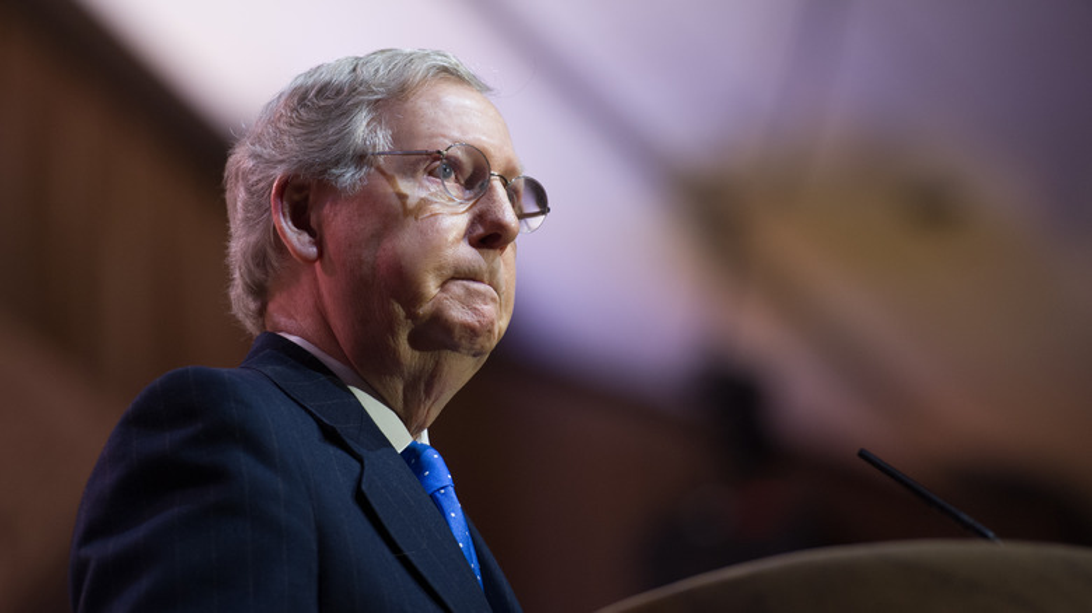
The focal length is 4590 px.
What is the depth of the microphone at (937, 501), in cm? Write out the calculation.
Edge pixels: (858, 451), (995, 541)
Real span parallel to the image plane ~ 10.3 cm
Span in the image = sqrt((995 - 858)**2 + (541 - 451)**2) = 164 px
Distance from the camera = focal length * real span / span in the image = 4590 * 10.3 / 164 = 288.3 cm
